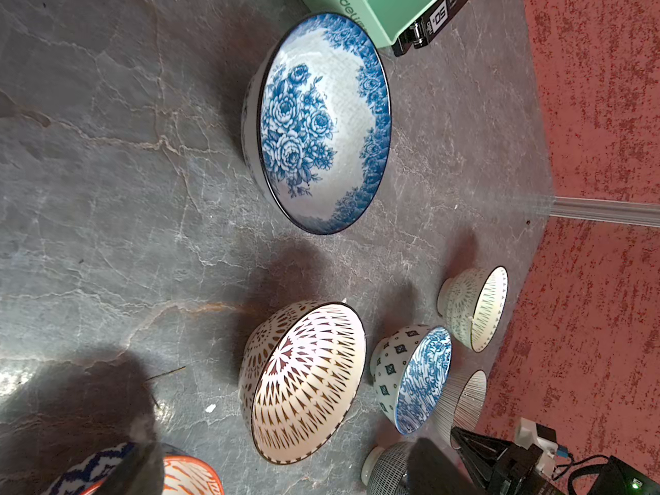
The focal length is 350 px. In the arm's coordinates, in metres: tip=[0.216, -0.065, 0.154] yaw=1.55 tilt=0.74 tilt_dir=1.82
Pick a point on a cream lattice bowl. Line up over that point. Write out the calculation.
Cream lattice bowl: at (306, 348)
Spot straight below the gripper: (117, 299)
Offset right in the picture ≈ 0.137 m
Offset up in the picture ≈ -0.073 m
Picture right, in the arm's axes = (cos(yaw), sin(yaw)) = (cos(1.55), sin(1.55)) = (0.021, 1.000)
Picture up, in the arm's axes = (-sin(yaw), cos(yaw)) = (-1.000, 0.021)
Move = offset right × picture right + offset up × picture up = 0.137 × (0.021, 1.000) + (-0.073) × (-1.000, 0.021) = (0.076, 0.135) m
Target = tip + move = (0.216, -0.065) + (0.076, 0.135) = (0.292, 0.070) m
Distance to move = √(0.076² + 0.135²) = 0.155 m
Lined up already (within 0.02 m)? 0.155 ≥ 0.02, so no
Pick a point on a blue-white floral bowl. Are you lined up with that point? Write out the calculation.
Blue-white floral bowl: at (316, 105)
Spot straight below the gripper: (117, 299)
Offset right in the picture ≈ 0.146 m
Offset up in the picture ≈ 0.107 m
Picture right, in the arm's axes = (cos(yaw), sin(yaw)) = (cos(1.55), sin(1.55)) = (0.021, 1.000)
Picture up, in the arm's axes = (-sin(yaw), cos(yaw)) = (-1.000, 0.021)
Move = offset right × picture right + offset up × picture up = 0.146 × (0.021, 1.000) + 0.107 × (-1.000, 0.021) = (-0.104, 0.148) m
Target = tip + move = (0.216, -0.065) + (-0.104, 0.148) = (0.112, 0.083) m
Distance to move = √((-0.104)² + 0.148²) = 0.181 m
Lined up (within 0.02 m)? 0.181 ≥ 0.02, so no
